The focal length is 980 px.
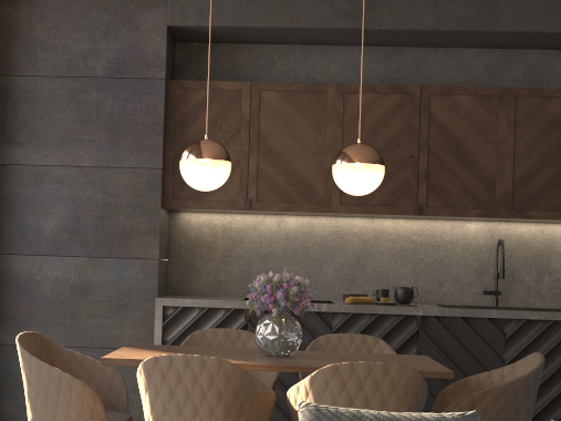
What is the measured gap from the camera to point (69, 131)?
6.48 m

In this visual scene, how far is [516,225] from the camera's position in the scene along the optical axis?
6917 mm

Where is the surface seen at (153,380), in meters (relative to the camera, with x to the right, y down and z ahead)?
(-0.48, 0.64, 3.66)

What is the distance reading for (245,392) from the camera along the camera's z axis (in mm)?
3651

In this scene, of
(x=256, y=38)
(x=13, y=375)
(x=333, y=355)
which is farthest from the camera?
(x=256, y=38)

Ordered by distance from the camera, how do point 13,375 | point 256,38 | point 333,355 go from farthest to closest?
point 256,38 → point 13,375 → point 333,355

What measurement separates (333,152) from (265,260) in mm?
928

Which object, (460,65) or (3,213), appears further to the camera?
(460,65)

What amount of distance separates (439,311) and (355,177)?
2158 mm

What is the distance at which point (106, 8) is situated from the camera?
653 cm

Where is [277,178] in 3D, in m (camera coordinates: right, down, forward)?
(-0.02, -0.21, 6.59)

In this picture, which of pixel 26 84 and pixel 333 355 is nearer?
pixel 333 355

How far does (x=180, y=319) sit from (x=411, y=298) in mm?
1564

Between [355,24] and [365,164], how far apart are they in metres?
2.35

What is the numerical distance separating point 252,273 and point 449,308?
143 centimetres

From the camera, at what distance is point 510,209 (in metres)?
6.57

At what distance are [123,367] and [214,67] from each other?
7.26 feet

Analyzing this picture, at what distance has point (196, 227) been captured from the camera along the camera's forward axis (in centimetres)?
692

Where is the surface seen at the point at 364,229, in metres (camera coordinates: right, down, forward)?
(0.59, 0.14, 6.92)

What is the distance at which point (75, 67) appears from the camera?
21.3 ft

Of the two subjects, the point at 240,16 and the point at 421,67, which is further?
the point at 421,67

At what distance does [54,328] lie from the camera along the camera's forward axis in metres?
6.40

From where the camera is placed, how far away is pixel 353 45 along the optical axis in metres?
7.00
